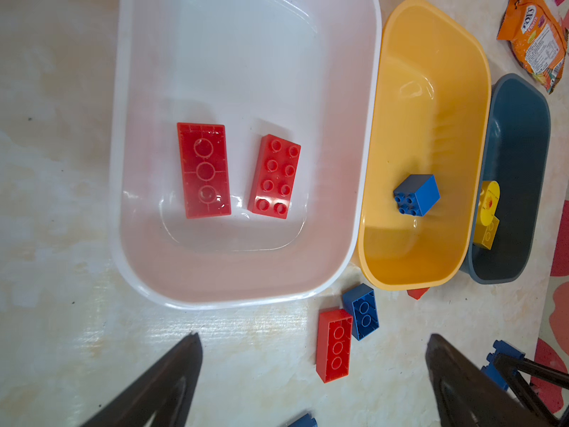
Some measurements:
Operator: To blur out the blue cube brick located at (x=416, y=193) for privacy, which half of the image should I blur, right or left?
Robot: Right
Operator: Pushing the blue cube brick located at (x=416, y=193) from its left side in the image, would it travel toward the middle or the edge of the photo?
Robot: The edge
